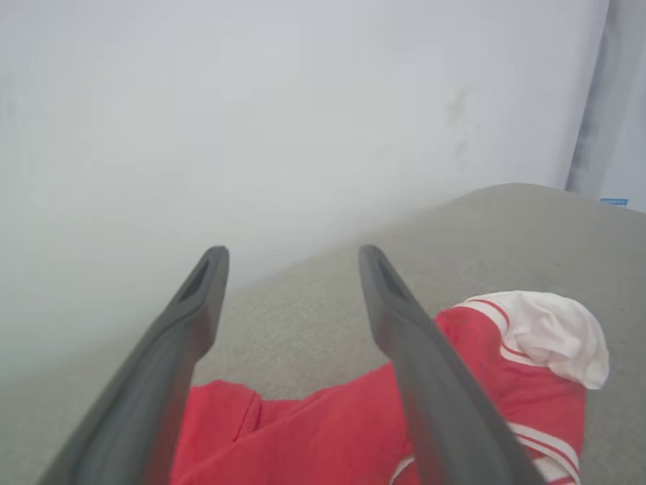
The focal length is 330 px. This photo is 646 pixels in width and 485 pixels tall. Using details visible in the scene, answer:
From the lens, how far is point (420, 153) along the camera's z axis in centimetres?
65.0

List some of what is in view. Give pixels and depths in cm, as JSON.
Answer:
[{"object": "garment", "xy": [335, 431], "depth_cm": 20.3}]

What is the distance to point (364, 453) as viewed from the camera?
0.20 m

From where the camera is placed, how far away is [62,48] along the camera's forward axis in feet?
1.16

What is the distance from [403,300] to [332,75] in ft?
1.68

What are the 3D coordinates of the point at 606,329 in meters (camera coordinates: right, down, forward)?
(0.257, 0.078, 0.303)

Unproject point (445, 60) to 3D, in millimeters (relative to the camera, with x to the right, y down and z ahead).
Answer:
(222, -330, 591)

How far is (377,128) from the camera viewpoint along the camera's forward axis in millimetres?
585

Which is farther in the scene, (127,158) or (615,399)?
(127,158)

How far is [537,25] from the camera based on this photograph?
65.2cm

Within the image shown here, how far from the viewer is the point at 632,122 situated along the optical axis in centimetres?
82.5

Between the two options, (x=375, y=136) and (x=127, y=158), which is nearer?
(x=127, y=158)

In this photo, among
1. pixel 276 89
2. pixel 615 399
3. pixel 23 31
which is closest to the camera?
pixel 615 399

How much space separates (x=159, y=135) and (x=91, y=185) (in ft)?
0.38

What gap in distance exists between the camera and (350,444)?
19.9 cm

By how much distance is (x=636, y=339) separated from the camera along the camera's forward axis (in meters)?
0.29

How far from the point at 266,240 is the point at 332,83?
0.28 m

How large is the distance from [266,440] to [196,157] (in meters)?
0.40
